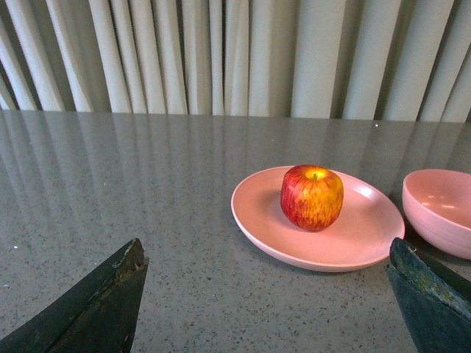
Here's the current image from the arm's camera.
Query: how much do we shift the wrist sideways to center the fingers on the apple
A rough figure will do.
Result: 72 millimeters to the right.
Query: How far in the gripper's pointing direction does the apple lie beyond the fingertips? A rough figure will do.
Result: 177 millimeters.
Query: How far in front of the tool tip does the plate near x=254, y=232 sit along the tool axis, ignoring sideways offset? A rough figure will do.
Result: 175 millimeters.
